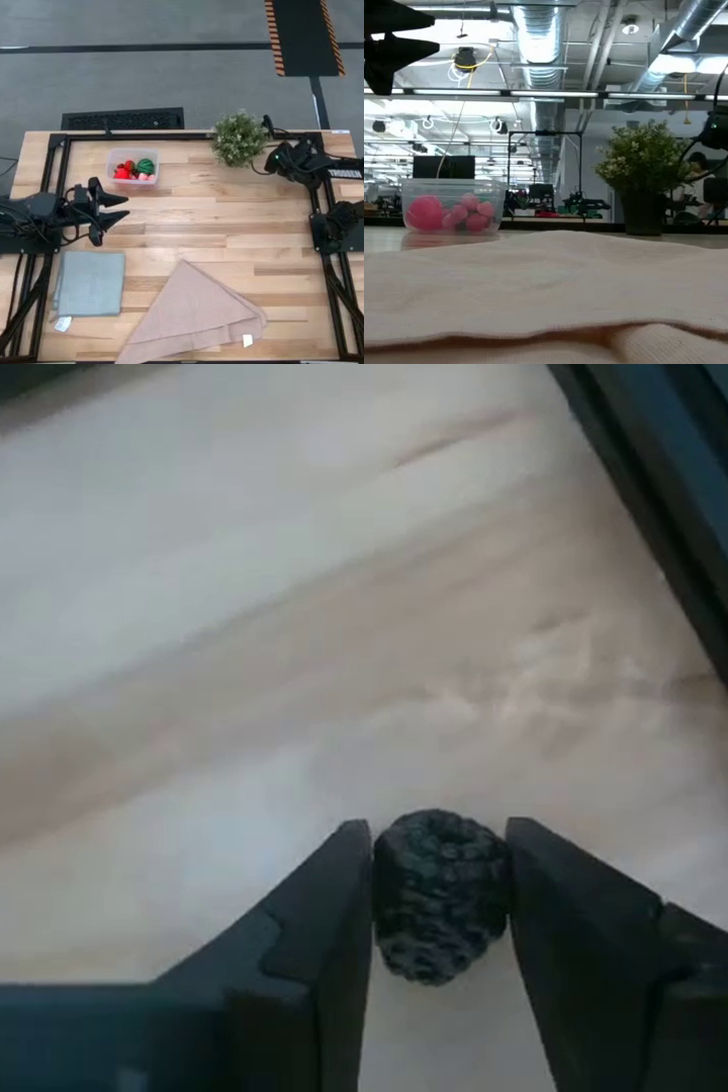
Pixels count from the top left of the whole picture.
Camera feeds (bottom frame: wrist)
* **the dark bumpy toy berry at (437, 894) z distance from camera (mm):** 97
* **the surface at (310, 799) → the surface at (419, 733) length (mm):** 23
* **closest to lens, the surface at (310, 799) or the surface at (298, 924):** surface at (298, 924)
